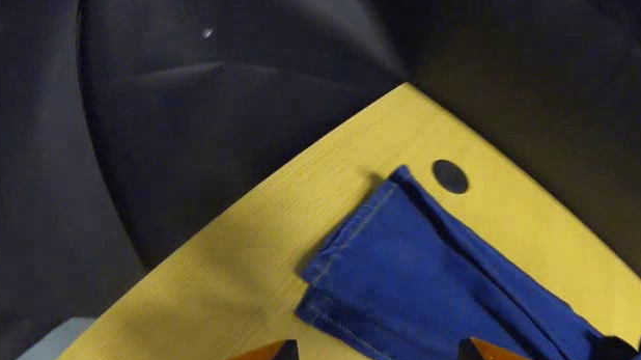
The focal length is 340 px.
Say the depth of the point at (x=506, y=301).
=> 25.6 centimetres
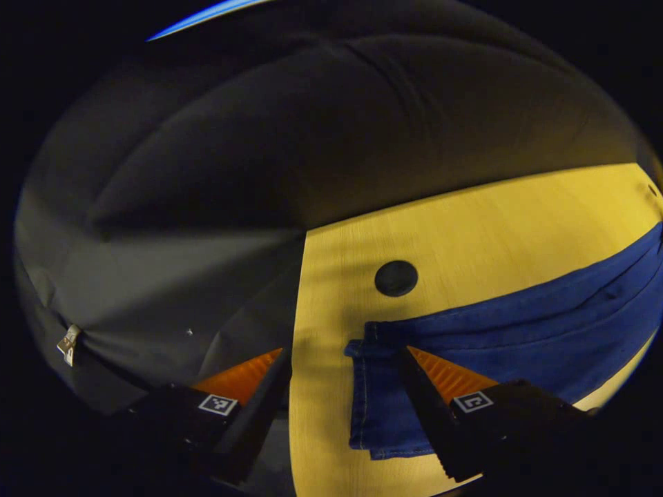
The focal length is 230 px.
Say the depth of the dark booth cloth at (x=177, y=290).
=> 27.9 centimetres
